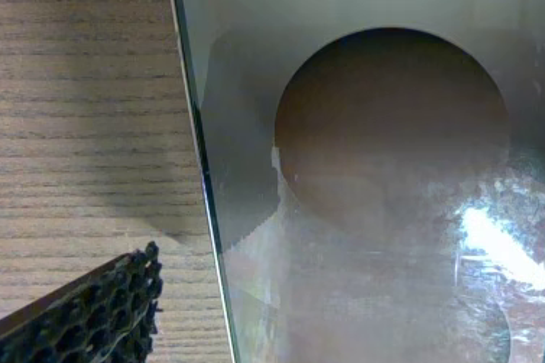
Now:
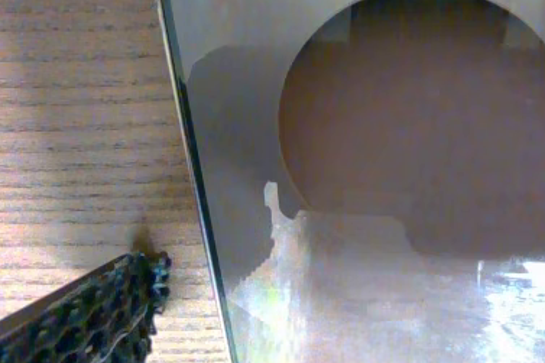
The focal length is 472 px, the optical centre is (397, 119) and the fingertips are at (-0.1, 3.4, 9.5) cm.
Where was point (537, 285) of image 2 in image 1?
[486, 265]
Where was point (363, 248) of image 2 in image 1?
[343, 234]
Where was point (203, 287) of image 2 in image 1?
[205, 271]
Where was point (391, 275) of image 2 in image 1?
[366, 258]
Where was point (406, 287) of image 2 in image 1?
[379, 267]
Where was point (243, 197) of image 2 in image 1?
[244, 192]
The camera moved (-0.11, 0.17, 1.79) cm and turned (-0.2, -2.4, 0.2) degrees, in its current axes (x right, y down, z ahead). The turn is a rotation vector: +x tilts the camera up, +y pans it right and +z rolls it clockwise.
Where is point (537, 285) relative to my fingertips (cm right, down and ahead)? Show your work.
Match in image 1: (486, 265)
Lens distortion: small
With the camera's turn undone = (486, 265) rotated by (0.2, 2.4, -0.2) degrees = (507, 264)
Disparity in x = 507 - 537 = -30 px
Pixels from centre = 507 - 397 = 110 px
Depth = (focal length * move right - pixels from centre * move ahead) / disparity = (472 * (-0.11) - 110 * 1.79) / (-30) = (-51.92 - 196.9) / (-30) = -248.82 / (-30) = 8.3 cm
Right of the camera = (x - centre x) * depth / focal length = (537 - 397) * 8.3 / 472 = 2.5 cm
Down from the camera = (y - centre y) * depth / focal length = (285 - 119) * 8.3 / 472 = 2.9 cm
Offset = (right, down, depth) - fingertips = (2.5, 2.9, 8.3) - (-0.1, 3.4, 9.5) = (2.6, -0.5, -1.2) cm
Would the fingertips close on that exact spot? maybe
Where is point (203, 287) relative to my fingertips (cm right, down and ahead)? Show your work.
Match in image 1: (205, 271)
Lens distortion: small
With the camera's turn undone = (205, 271) rotated by (0.2, 2.4, -0.2) degrees = (228, 267)
Disparity in x = 228 - 203 = 25 px
Pixels from centre = 228 - 397 = -169 px
Depth = (focal length * move right - pixels from centre * move ahead) / disparity = (472 * (-0.11) - (-169) * 1.79) / 25 = (-51.92 - (-302.51)) / 25 = 250.59 / 25 = 10.0 cm
Right of the camera = (x - centre x) * depth / focal length = (203 - 397) * 10.0 / 472 = -4.1 cm
Down from the camera = (y - centre y) * depth / focal length = (287 - 119) * 10.0 / 472 = 3.6 cm
Offset = (right, down, depth) - fingertips = (-4.1, 3.6, 10.0) - (-0.1, 3.4, 9.5) = (-4.0, 0.2, 0.5) cm
Would the fingertips close on that exact spot? maybe
